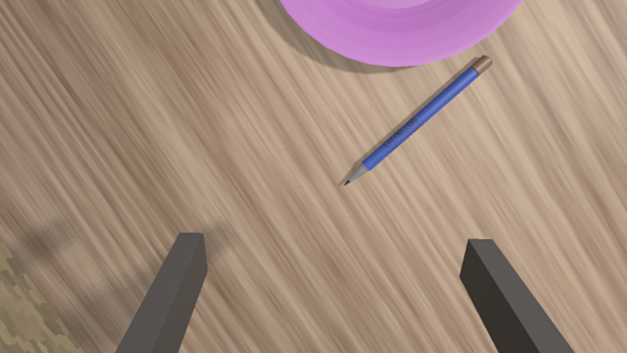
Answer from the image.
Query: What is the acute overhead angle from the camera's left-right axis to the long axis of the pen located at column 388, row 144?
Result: about 43°
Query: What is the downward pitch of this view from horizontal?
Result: about 78°
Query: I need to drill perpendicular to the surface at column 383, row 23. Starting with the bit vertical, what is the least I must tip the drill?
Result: about 23°
